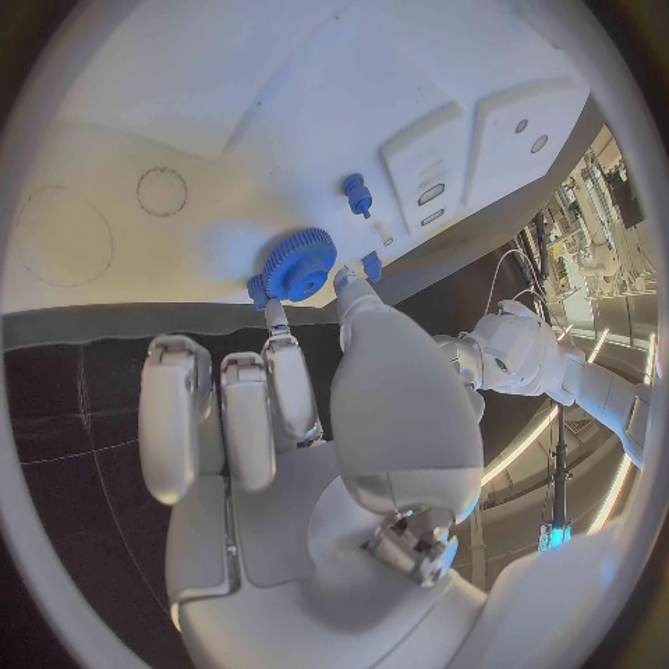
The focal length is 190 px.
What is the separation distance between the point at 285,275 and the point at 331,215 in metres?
0.05

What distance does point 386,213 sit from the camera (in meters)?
0.14

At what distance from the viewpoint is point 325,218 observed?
0.12 metres

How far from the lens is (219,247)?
101mm

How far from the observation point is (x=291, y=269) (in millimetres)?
130

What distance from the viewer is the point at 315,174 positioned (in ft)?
0.28

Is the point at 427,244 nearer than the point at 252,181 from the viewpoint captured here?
No

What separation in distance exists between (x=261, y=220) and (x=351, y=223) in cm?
7.2

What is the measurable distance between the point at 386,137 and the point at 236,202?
8.2 centimetres

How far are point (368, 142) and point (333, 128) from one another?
22 mm

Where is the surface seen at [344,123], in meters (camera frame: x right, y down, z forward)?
(0.007, -0.075, 0.063)

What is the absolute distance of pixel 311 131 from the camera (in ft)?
0.21

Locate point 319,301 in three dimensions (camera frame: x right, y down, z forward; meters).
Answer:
(-0.013, -0.039, 0.285)

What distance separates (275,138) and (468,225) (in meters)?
0.28

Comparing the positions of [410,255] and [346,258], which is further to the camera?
[410,255]

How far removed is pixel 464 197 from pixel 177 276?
251mm

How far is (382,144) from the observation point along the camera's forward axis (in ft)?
0.26

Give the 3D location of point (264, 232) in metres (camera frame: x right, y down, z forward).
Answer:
(-0.041, -0.052, 0.110)

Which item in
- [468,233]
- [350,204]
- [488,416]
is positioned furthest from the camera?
[488,416]

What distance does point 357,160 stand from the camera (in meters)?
0.09

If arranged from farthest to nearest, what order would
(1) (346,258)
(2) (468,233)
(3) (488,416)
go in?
(3) (488,416)
(2) (468,233)
(1) (346,258)

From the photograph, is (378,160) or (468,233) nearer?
(378,160)

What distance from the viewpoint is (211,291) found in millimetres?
140
